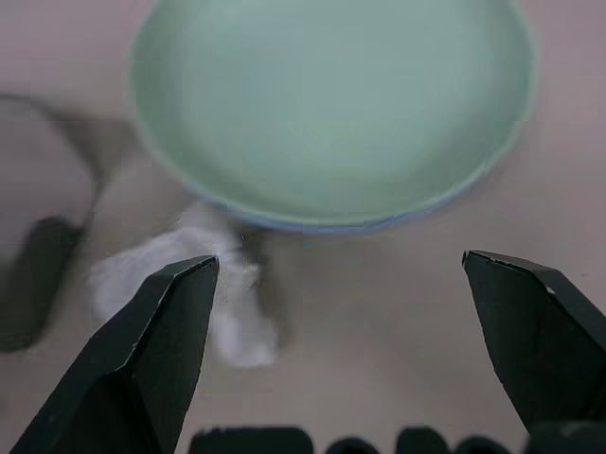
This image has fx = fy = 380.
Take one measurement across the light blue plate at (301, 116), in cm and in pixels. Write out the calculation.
Actual span ≈ 17.1 cm
Edges: (136, 116), (524, 116)
Span in the image = 524 - 136 = 388 px
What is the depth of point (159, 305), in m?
0.069
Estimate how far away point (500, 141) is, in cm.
15.3
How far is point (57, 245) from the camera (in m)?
0.163
